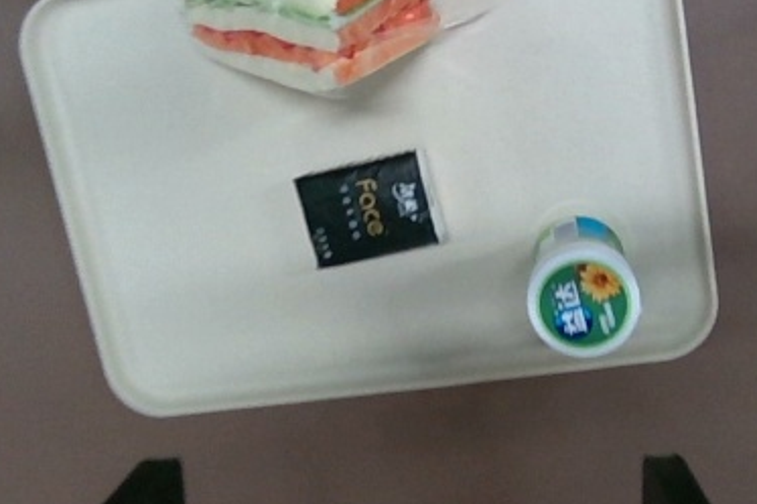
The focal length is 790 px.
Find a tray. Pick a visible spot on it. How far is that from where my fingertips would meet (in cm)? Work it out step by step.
Where the fingertips would meet: pixel (420, 463), depth ≈ 15.5 cm
Tray: pixel (548, 110), depth ≈ 44.0 cm
Ahead = object depth − fingertip depth = 44.0 − 15.5 = 28.5 cm
Right of the fingertips ≈ 5.4 cm
Down from the fingertips ≈ -10.0 cm
Distance = √(ahead² + right² + down²) = √(28.5² + 5.4² + (-10.0)²) = 30.7 cm
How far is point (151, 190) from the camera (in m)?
0.475
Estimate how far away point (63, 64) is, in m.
0.466
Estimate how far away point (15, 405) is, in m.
0.517
